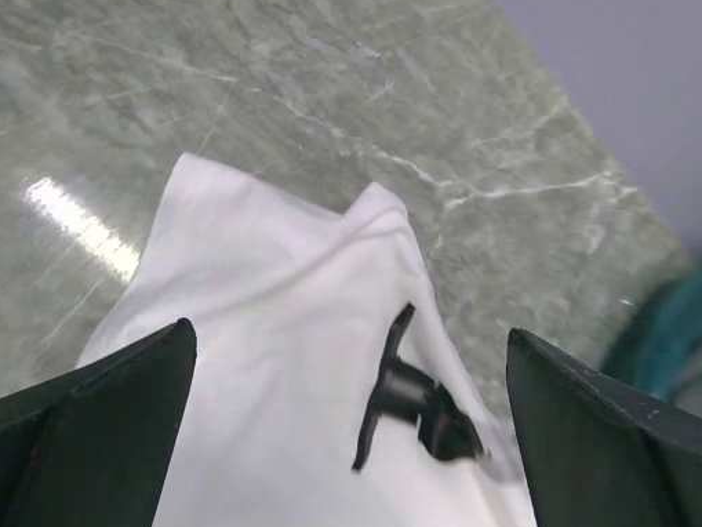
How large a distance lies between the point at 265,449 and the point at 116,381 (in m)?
0.239

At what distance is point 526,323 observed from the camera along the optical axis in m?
0.414

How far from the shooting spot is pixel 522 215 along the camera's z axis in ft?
1.381

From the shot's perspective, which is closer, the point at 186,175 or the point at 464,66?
the point at 186,175

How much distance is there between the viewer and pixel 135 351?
121mm

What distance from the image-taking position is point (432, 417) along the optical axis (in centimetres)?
36.7

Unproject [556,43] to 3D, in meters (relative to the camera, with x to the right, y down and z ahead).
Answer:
(0.164, -0.175, 0.426)

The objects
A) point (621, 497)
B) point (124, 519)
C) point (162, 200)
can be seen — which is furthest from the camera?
point (162, 200)

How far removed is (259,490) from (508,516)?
192 millimetres

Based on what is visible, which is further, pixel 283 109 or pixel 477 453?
pixel 477 453

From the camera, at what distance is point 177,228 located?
0.320 m

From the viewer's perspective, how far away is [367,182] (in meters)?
0.371

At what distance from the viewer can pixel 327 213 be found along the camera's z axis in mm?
357

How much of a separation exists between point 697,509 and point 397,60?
0.373 m

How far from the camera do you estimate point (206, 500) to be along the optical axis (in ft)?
1.024

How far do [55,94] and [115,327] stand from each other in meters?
0.132

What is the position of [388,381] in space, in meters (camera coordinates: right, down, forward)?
(0.025, 0.079, 0.359)

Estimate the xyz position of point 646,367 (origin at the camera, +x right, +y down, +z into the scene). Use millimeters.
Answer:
(206, 73, 365)

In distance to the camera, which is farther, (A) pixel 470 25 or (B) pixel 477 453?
(A) pixel 470 25

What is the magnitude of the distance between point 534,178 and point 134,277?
1.001ft

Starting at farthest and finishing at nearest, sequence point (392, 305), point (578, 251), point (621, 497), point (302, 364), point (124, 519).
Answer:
point (578, 251) > point (392, 305) > point (302, 364) > point (124, 519) > point (621, 497)

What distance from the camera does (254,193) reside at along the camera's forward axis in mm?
339

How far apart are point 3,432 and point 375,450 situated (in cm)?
30.4
